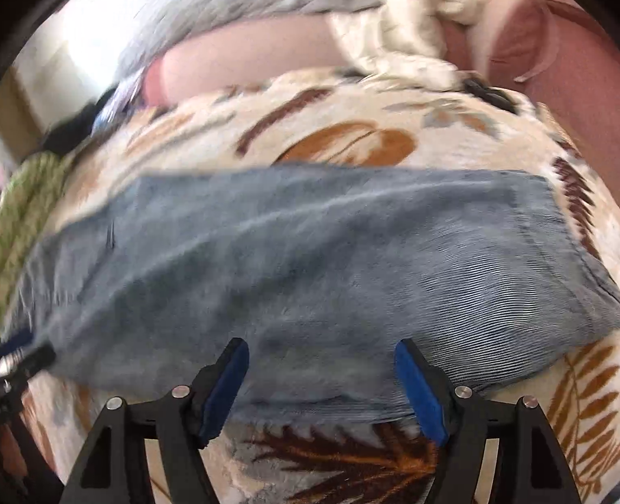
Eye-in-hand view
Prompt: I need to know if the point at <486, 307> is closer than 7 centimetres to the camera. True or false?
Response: false

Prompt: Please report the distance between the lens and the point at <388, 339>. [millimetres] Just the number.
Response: 113

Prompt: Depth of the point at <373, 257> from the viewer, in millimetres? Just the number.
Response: 138

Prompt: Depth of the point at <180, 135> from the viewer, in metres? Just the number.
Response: 0.338

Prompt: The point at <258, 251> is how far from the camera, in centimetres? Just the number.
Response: 14.1

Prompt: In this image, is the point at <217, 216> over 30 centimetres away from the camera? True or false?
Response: false

